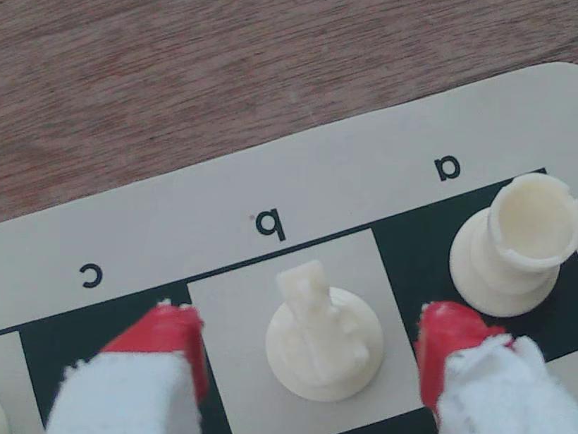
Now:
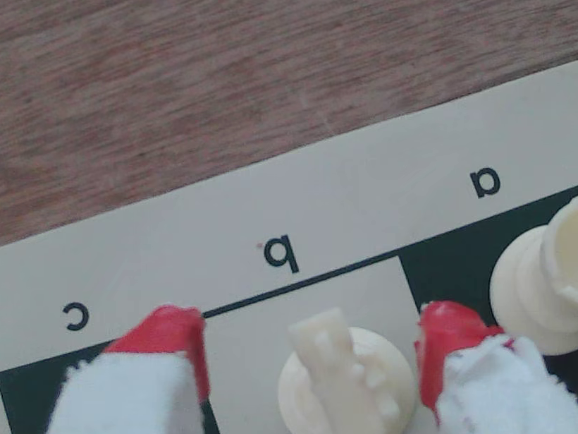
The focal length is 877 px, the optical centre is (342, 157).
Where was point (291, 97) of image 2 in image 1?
[282, 93]
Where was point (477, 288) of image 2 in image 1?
[439, 256]
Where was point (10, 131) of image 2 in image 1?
[35, 117]
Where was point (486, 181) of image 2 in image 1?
[448, 167]
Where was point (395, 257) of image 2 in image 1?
[368, 229]
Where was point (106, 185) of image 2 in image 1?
[119, 165]
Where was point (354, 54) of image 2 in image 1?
[337, 57]
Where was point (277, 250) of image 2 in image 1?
[267, 221]
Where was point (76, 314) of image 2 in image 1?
[91, 273]
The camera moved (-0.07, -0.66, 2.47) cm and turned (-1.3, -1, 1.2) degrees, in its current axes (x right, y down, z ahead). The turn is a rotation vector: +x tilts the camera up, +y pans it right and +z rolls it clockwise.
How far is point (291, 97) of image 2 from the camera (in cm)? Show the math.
Match in image 1: (282, 93)
Lens distortion: small
Without the rotation = (282, 93) rotated by (1.3, 1, -1.2) degrees = (296, 74)
Disparity in y = 74 − 97 = -23 px
Pixels from centre = 74 − 157 = -83 px
Depth = (focal length × move down − pixels from centre × move ahead) ÷ disparity = (877 × (-0.66) − (-83) × 2.47) ÷ (-23) = (-578.82 − (-205.01)) ÷ (-23) = -373.81 ÷ (-23) = 16.3 cm
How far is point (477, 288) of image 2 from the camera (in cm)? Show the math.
Match in image 1: (439, 256)
Lens distortion: small
Without the rotation = (439, 256) rotated by (1.3, 1, -1.2) degrees = (456, 234)
Disparity in y = 234 − 288 = -54 px
Pixels from centre = 234 − 157 = 77 px
Depth = (focal length × move down − pixels from centre × move ahead) ÷ disparity = (877 × (-0.66) − 77 × 2.47) ÷ (-54) = (-578.82 − 190.19) ÷ (-54) = -769.01 ÷ (-54) = 14.2 cm
